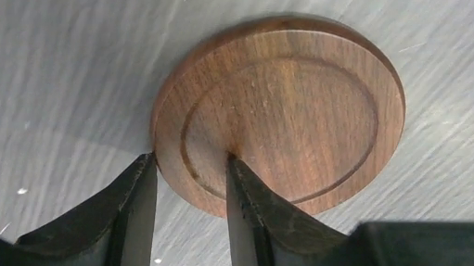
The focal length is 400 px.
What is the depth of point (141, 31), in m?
0.12
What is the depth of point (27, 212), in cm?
17.2
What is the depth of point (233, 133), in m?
0.14
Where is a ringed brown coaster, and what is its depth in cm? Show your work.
Location: (283, 96)
Endpoints: (152, 119), (405, 112)
Apparent size = √((405 - 152)² + (119 - 112)²) = 253 px
Real size ≈ 8.8 cm
Depth = focal length × real size / apparent size = 400 × 8.8 / 253 = 13.9 cm
